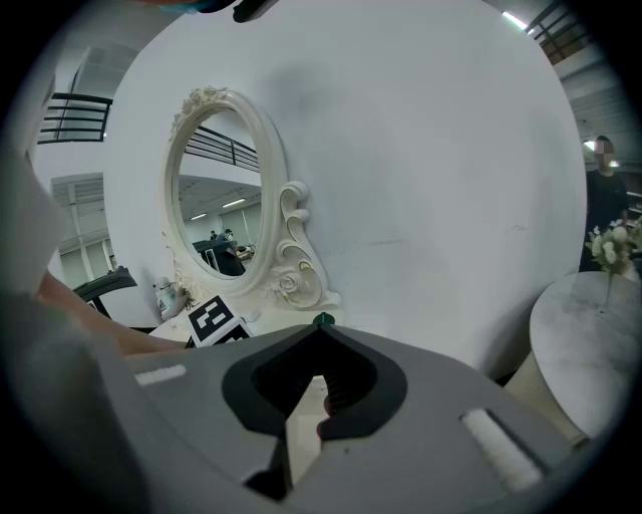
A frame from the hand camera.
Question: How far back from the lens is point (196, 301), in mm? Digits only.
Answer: 528

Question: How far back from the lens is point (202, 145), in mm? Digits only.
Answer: 2509

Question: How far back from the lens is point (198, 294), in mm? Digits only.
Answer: 514

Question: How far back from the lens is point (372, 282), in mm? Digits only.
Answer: 379

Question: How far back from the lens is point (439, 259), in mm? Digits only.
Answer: 324

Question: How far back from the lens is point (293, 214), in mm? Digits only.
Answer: 330

